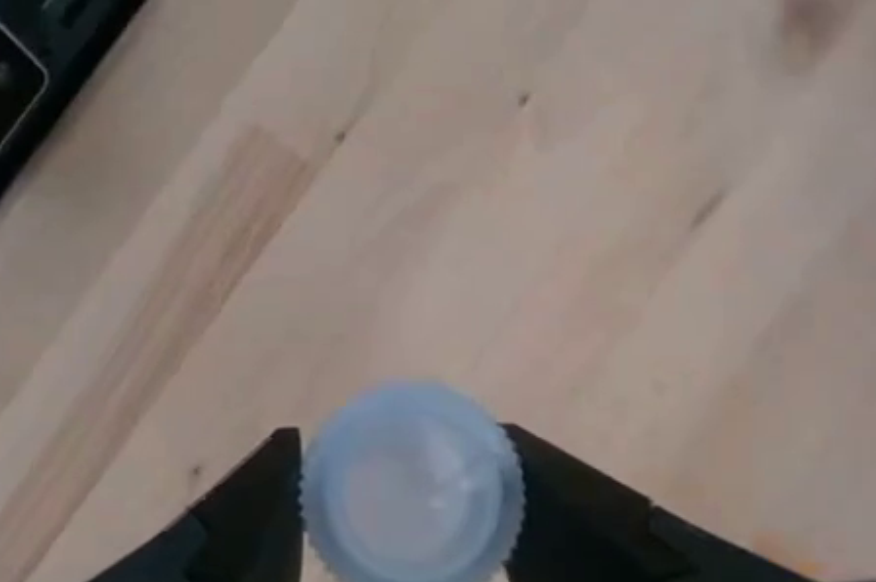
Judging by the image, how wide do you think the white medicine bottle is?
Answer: 3.1 centimetres
